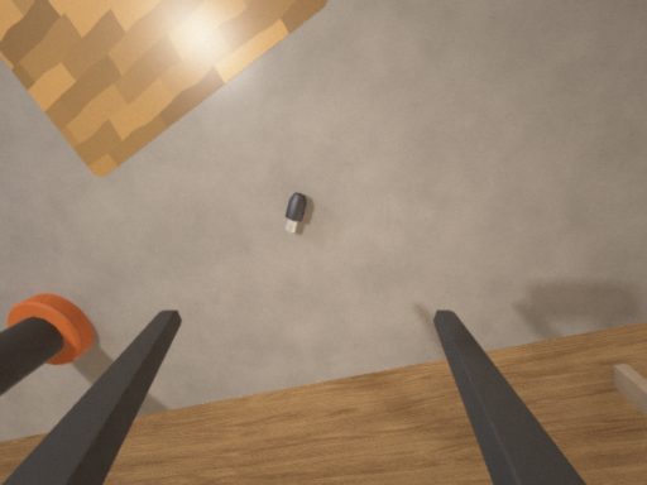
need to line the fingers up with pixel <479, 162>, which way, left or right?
right
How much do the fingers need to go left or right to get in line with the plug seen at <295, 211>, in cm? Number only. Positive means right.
-2.1
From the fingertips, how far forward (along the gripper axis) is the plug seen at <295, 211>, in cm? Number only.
16.2
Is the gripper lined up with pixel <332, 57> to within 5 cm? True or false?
false
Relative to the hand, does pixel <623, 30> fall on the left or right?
right
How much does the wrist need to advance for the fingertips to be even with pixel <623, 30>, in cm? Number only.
19.1
